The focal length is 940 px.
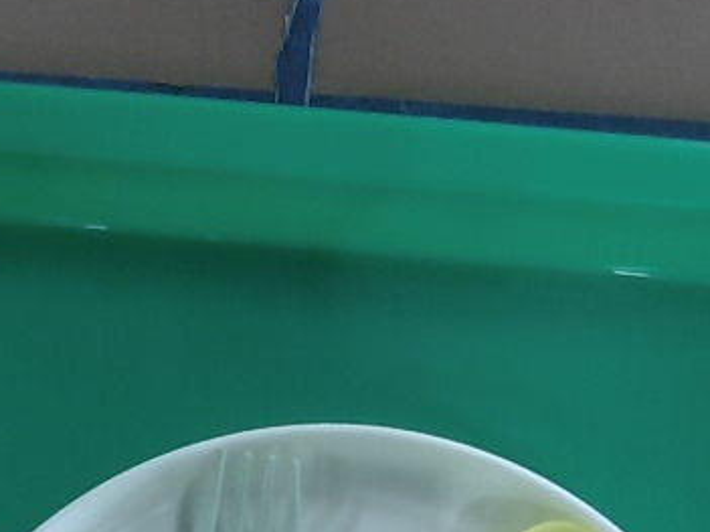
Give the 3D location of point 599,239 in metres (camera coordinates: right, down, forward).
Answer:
(0.054, -0.006, 0.208)

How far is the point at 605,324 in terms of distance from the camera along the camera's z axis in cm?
22.0

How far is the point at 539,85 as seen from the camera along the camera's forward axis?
229 mm

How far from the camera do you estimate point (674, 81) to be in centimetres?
22.9

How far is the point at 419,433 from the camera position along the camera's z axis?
0.643 feet

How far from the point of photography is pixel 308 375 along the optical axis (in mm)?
219

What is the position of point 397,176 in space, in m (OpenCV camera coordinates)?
(0.009, -0.018, 0.191)

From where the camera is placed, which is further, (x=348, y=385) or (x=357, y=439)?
(x=348, y=385)

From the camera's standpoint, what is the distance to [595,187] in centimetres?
19.1

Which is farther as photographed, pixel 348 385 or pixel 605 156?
pixel 348 385

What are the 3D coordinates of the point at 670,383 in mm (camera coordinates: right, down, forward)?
(74, 28, 219)

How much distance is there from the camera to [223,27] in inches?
9.09

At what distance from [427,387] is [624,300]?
5.0 centimetres

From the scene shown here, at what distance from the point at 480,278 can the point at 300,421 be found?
54 millimetres

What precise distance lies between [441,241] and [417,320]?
21mm

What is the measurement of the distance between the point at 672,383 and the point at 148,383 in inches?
4.83

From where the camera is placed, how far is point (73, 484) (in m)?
0.22

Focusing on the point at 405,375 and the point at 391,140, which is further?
the point at 405,375

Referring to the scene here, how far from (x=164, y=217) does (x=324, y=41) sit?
5.8 centimetres

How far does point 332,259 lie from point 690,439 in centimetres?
9.4

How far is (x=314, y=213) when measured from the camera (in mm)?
205
